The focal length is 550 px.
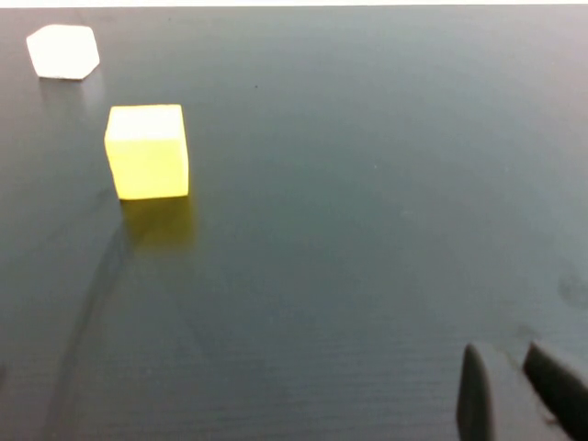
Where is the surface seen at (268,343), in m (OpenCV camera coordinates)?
(-0.006, 0.041, 0.198)

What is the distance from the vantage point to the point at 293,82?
1.153 ft

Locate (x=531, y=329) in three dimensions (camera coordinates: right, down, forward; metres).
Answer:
(0.089, 0.037, 0.203)

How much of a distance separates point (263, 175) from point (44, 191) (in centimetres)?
10.4

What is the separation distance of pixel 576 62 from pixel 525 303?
23.3 cm

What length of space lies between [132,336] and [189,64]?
0.225 meters

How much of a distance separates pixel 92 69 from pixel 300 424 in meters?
0.280

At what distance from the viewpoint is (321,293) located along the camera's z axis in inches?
8.49

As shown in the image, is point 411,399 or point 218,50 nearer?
point 411,399

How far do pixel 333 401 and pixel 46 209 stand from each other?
15.9 centimetres

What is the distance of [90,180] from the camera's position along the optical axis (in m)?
0.272

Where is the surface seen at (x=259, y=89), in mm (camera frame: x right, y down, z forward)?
(-17, -85, 344)

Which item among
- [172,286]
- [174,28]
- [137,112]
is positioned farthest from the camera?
[174,28]

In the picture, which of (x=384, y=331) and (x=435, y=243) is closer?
(x=384, y=331)

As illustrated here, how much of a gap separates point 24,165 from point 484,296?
8.90 inches

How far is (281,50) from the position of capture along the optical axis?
0.388 m

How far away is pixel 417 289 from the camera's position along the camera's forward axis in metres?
0.217

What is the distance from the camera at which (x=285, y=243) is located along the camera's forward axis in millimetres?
238

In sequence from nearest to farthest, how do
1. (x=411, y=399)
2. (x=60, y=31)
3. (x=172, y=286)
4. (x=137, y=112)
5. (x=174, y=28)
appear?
1. (x=411, y=399)
2. (x=172, y=286)
3. (x=137, y=112)
4. (x=60, y=31)
5. (x=174, y=28)

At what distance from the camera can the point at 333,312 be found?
208 millimetres

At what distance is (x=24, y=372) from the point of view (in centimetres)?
18.9

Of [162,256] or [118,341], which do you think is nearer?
[118,341]

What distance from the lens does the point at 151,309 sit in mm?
210
